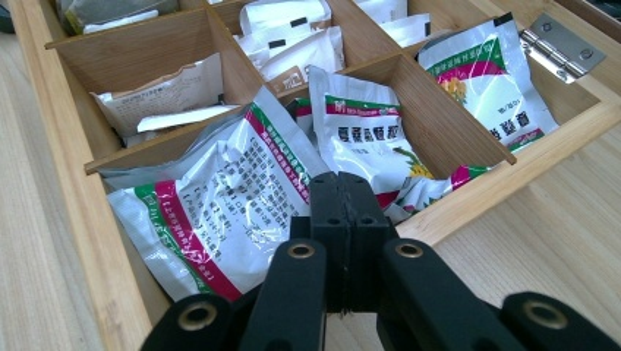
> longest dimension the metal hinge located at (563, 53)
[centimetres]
4 cm
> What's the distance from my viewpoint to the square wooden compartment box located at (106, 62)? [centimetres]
15 cm
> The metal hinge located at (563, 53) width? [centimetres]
2 cm
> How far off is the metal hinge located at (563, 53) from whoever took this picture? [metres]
0.16 m
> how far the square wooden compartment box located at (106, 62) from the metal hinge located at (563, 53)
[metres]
0.23 m
